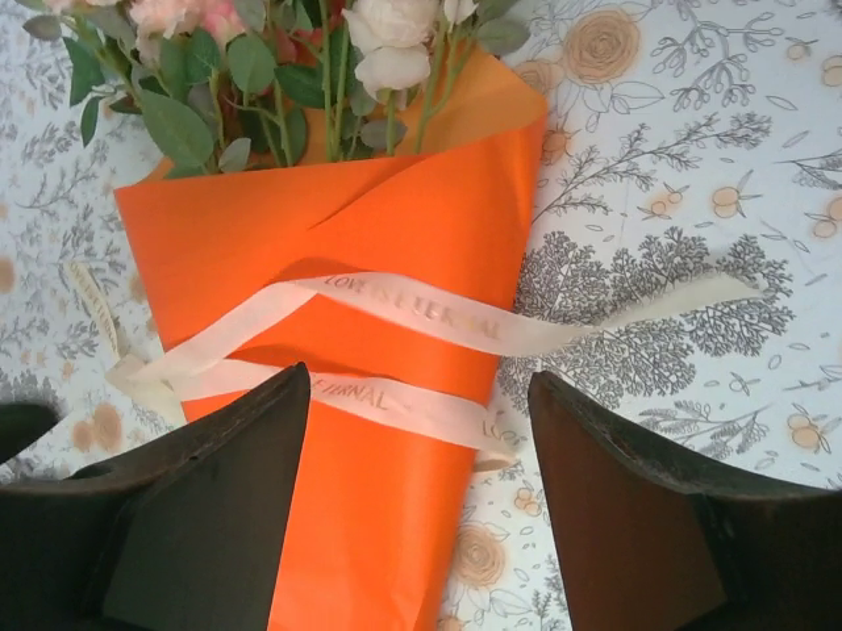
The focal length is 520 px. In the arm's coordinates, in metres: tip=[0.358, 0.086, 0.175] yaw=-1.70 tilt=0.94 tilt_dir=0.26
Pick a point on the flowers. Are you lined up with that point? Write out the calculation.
Flowers: pixel (263, 66)
Going straight down, the gripper lands at: (553, 341)
Offset right in the image ≈ -0.169 m
Offset up in the image ≈ 0.169 m
Image right, in the arm's axes = (cos(yaw), sin(yaw)) = (cos(-1.70), sin(-1.70)) = (-0.129, -0.992)
Image up, in the arm's axes = (-sin(yaw), cos(yaw)) = (0.992, -0.129)
Move = offset right * image right + offset up * image up = -0.169 * (-0.129, -0.992) + 0.169 * (0.992, -0.129) = (0.189, 0.146) m
New position = tip + move = (0.358, 0.086) + (0.189, 0.146) = (0.547, 0.232) m
Distance to move = sqrt(0.189^2 + 0.146^2) = 0.239 m
Lined up (within 0.02 m)? 0.239 >= 0.02, so no
